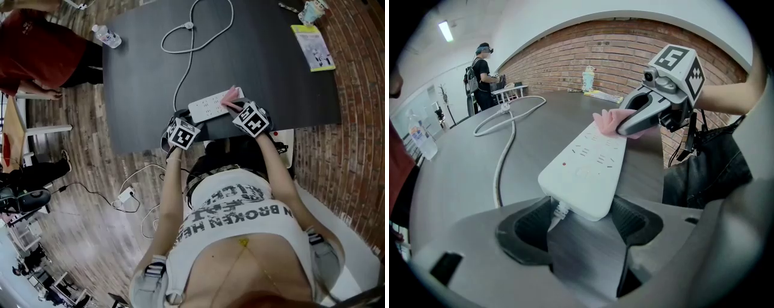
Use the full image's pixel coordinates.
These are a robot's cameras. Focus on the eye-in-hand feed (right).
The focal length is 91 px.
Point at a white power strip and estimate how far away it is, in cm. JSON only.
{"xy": [588, 162], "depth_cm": 11.6}
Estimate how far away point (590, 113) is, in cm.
32.5
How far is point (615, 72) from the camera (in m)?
0.569
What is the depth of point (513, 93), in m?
1.337
